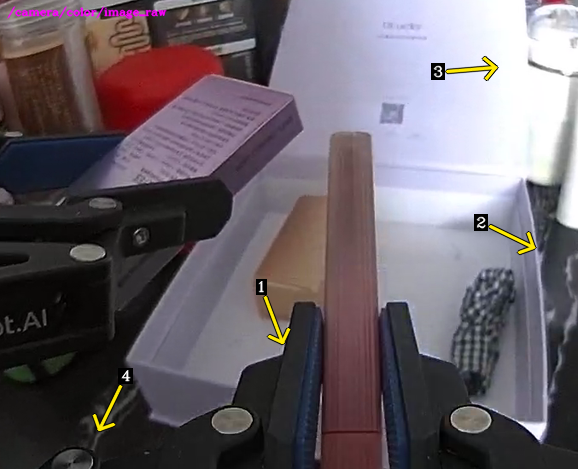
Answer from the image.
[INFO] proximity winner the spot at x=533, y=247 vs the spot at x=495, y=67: The spot at x=533, y=247.
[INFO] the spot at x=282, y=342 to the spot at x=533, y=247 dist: 178 millimeters.
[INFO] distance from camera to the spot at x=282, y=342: 350 millimeters.
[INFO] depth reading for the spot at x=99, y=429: 306 millimeters.
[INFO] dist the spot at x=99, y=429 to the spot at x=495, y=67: 406 millimeters.
